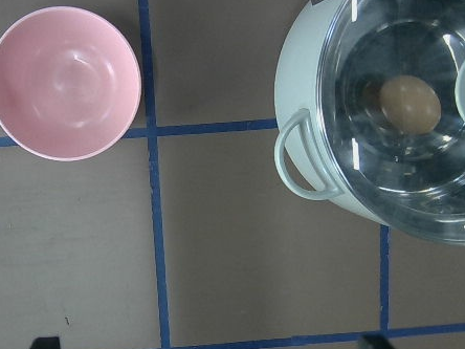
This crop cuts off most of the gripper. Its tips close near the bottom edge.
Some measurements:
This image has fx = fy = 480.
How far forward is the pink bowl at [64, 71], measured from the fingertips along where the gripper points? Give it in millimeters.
roughly 322 mm
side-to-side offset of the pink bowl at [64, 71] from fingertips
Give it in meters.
left by 0.113 m
